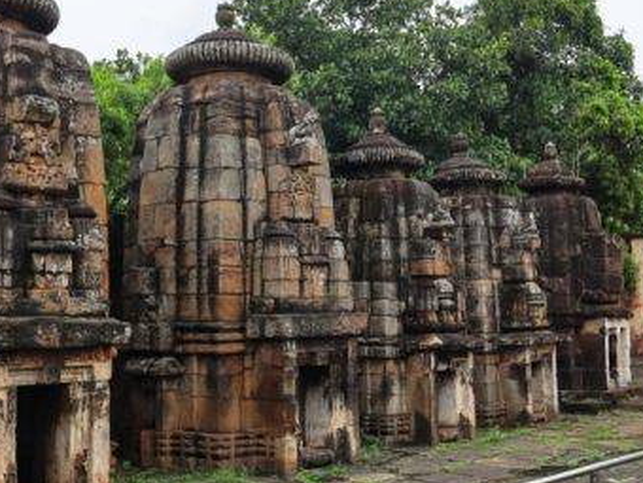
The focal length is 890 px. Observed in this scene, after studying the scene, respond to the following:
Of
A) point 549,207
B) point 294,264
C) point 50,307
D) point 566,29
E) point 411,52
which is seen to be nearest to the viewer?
point 50,307

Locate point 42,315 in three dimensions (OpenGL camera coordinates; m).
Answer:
(-2.98, -0.79, -9.71)

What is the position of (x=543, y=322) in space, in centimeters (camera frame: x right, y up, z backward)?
(472, -173, -1878)

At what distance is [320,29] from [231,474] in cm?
1780

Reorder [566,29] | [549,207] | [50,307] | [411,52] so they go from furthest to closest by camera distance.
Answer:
[566,29] → [411,52] → [549,207] → [50,307]

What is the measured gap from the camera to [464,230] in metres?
17.6

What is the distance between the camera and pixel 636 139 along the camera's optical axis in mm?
29196

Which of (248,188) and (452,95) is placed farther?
(452,95)

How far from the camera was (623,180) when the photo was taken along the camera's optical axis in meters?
29.4

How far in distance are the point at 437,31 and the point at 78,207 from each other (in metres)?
18.7

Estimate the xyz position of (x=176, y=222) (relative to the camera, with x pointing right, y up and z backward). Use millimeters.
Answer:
(-2108, 278, -13130)

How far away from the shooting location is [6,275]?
960 centimetres

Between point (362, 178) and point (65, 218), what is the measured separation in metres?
7.27

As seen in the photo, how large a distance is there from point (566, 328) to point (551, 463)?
26.4 ft

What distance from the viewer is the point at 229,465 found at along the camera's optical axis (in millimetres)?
12528

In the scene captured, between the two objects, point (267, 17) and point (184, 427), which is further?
point (267, 17)

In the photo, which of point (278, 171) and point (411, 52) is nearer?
point (278, 171)

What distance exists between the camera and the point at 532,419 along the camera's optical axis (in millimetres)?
18255

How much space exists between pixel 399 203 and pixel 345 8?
14119mm

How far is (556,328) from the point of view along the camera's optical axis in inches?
842

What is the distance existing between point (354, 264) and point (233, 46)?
170 inches

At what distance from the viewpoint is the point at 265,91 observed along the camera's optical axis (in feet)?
44.8

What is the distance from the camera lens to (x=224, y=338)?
41.4 feet
